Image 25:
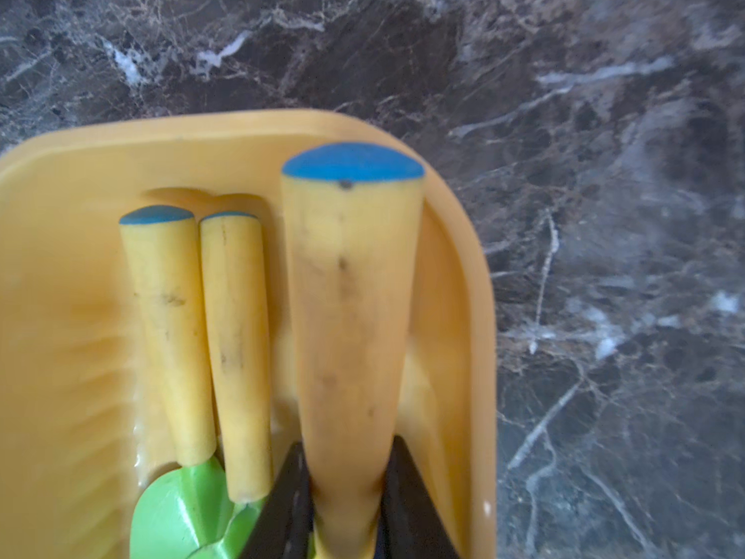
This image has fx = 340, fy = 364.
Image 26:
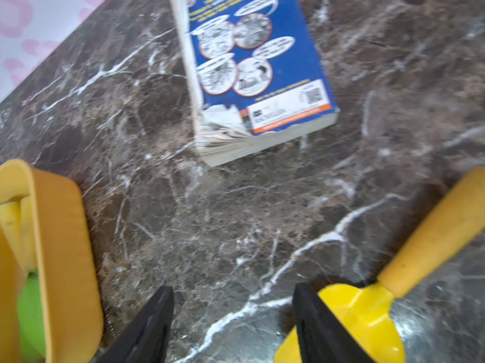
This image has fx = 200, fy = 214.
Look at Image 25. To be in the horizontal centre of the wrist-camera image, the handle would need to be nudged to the right.
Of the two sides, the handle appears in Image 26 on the right.
